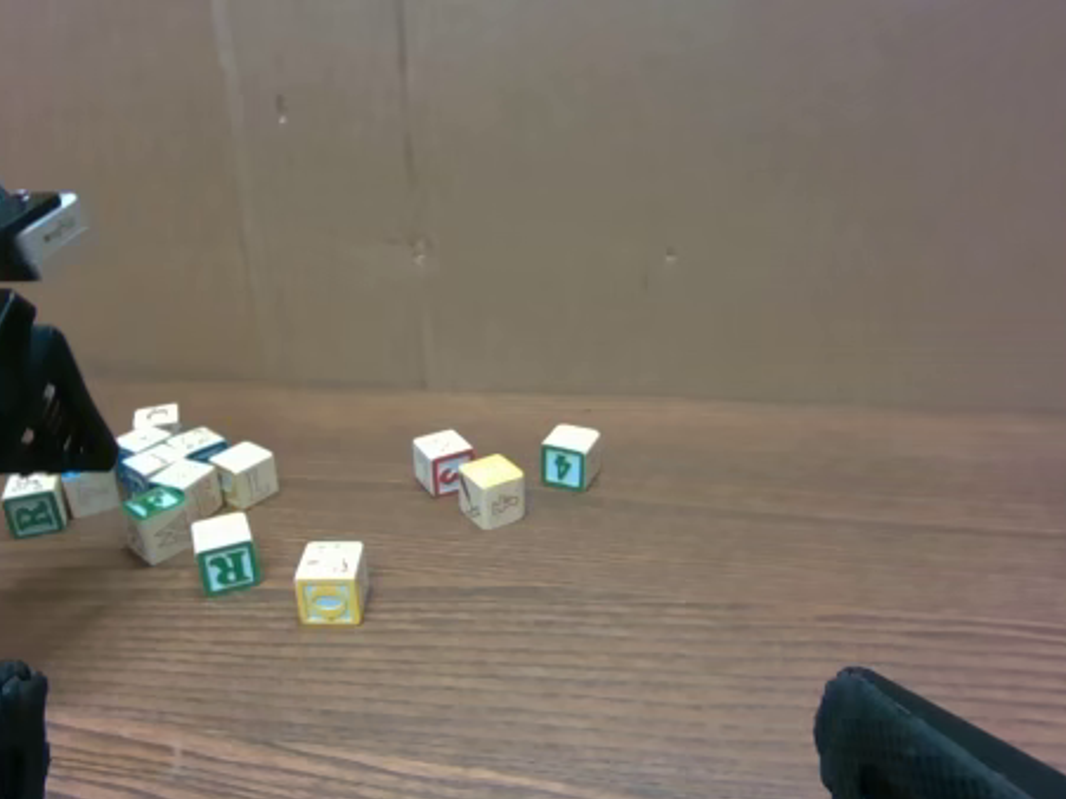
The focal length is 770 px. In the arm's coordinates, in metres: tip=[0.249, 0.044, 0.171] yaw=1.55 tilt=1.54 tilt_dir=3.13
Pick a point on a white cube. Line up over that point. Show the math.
White cube: at (247, 462)
Going straight down, the gripper lands: below the picture
Offset right in the picture ~ -0.140 m
Offset up in the picture ~ 0.351 m
Picture right, in the arm's axes = (cos(yaw), sin(yaw)) = (cos(1.55), sin(1.55)) = (0.021, 1.000)
Picture up, in the arm's axes = (-sin(yaw), cos(yaw)) = (-1.000, 0.021)
Move = offset right * picture right + offset up * picture up = -0.140 * (0.021, 1.000) + 0.351 * (-1.000, 0.021) = (-0.354, -0.133) m
Target = tip + move = (0.249, 0.044) + (-0.354, -0.133) = (-0.105, -0.089) m
Distance to move = sqrt((-0.354)**2 + (-0.133)**2) = 0.378 m
Lined up before the move (within 0.02 m)? 0.378 >= 0.02, so no
